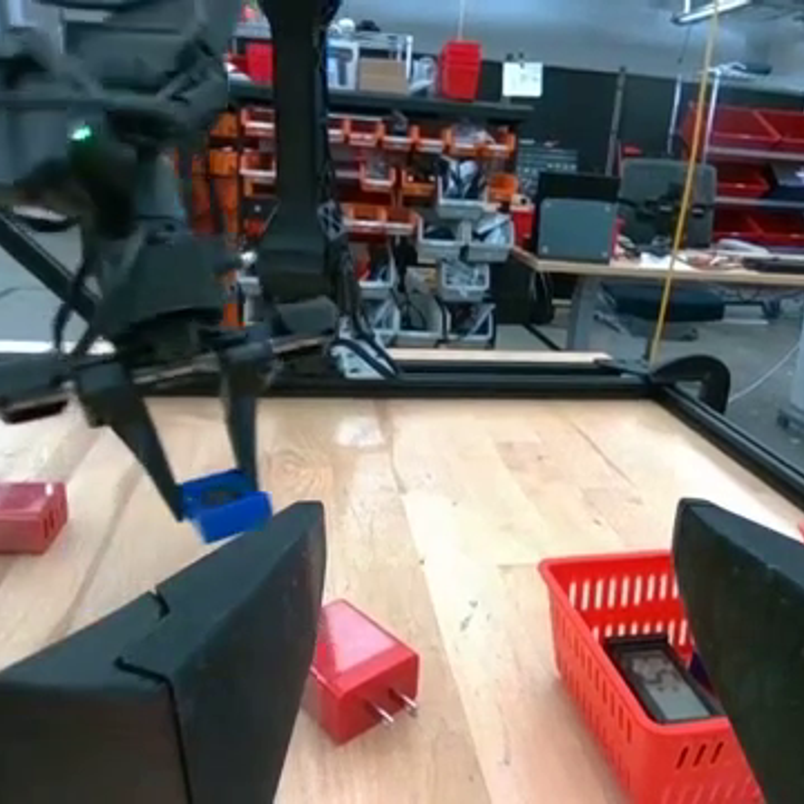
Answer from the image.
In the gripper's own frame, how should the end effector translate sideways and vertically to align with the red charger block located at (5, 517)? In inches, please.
left by 10.2 and down by 6.0
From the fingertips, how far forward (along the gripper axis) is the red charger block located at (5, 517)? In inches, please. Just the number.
10.8
